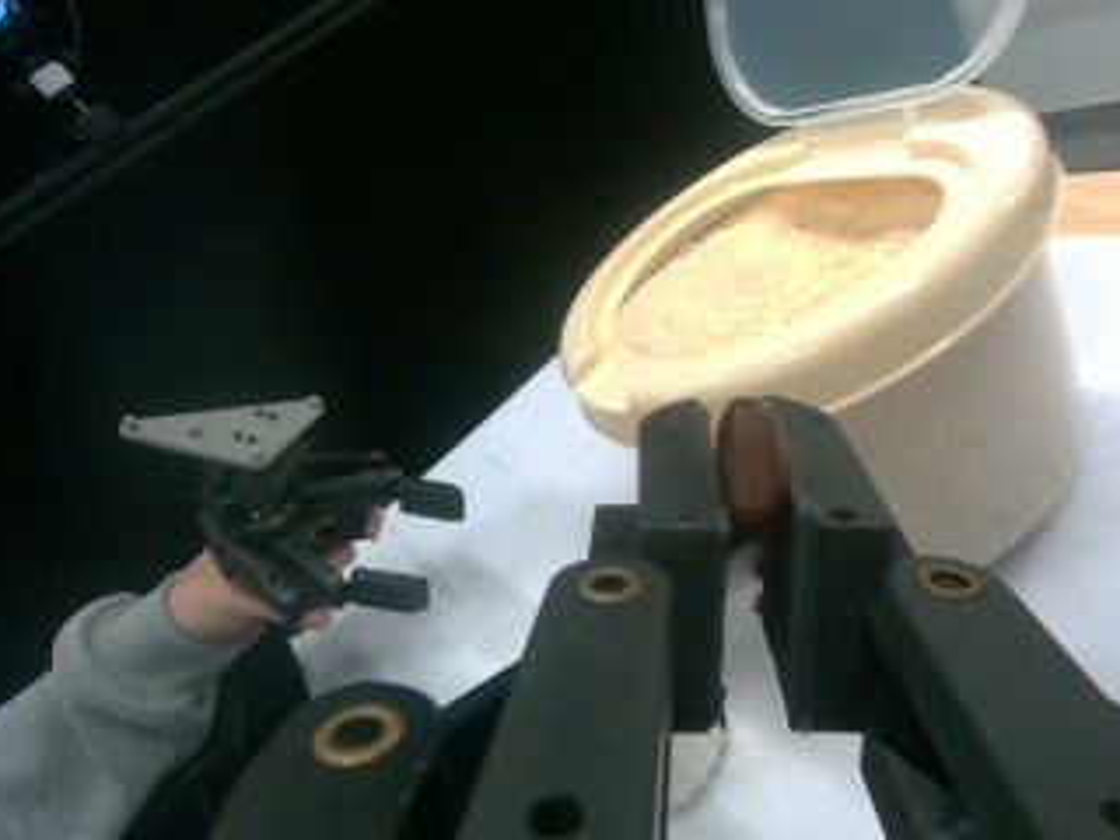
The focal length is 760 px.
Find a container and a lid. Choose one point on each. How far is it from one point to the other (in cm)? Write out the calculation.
Container: at (869, 316), depth ≈ 22.3 cm
Lid: at (817, 57), depth ≈ 32.7 cm
Gap across the image ≈ 12.6 cm
Depth gap = 32.7 − 22.3 = 10.4 cm
Straight-line distance = √(gap across the image² + depth gap²) = √(12.6² + 10.4²) = 16.3 cm
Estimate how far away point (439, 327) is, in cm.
129.4
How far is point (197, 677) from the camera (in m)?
0.464
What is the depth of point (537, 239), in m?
1.357
